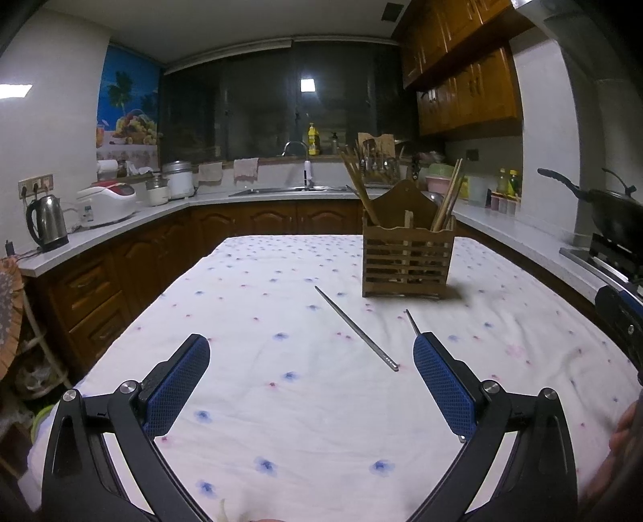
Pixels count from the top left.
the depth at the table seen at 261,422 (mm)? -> It's 181mm away.
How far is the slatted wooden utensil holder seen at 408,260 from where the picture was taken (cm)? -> That's 35.6cm.
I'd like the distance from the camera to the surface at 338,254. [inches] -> Maybe 22.5in.
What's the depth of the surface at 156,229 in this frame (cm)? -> Depth: 113.3cm.
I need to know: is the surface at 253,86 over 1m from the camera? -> yes
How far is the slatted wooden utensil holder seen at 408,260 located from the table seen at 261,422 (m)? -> Around 0.296m.
